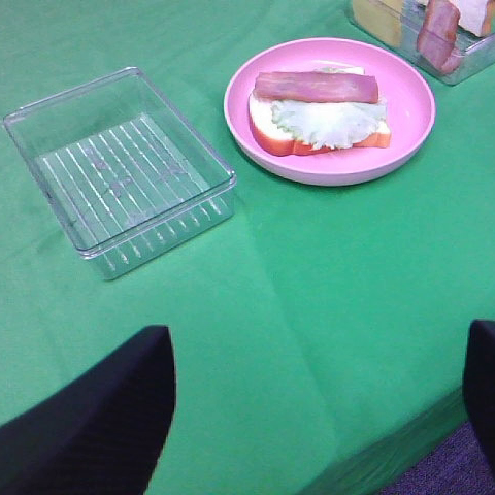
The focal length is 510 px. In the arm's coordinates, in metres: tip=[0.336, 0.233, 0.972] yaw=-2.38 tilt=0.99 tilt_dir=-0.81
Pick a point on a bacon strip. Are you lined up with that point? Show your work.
Bacon strip: at (302, 87)
Spot straight below the gripper: below the image
Error right in the image ≈ -0.009 m
Error up in the image ≈ 0.376 m
Image right, in the arm's axes = (cos(yaw), sin(yaw)) = (cos(-2.38), sin(-2.38)) = (-0.724, -0.690)
Image up, in the arm's axes = (-sin(yaw), cos(yaw)) = (0.690, -0.724)
Move = error right × image right + error up × image up = -0.009 × (-0.724, -0.690) + 0.376 × (0.690, -0.724) = (0.266, -0.266) m
Goal = tip + move = (0.336, 0.233) + (0.266, -0.266) = (0.602, -0.033) m
Length of the move = √(0.266² + (-0.266)²) = 0.376 m
Lined up (within 0.02 m)? 0.376 ≥ 0.02, so no
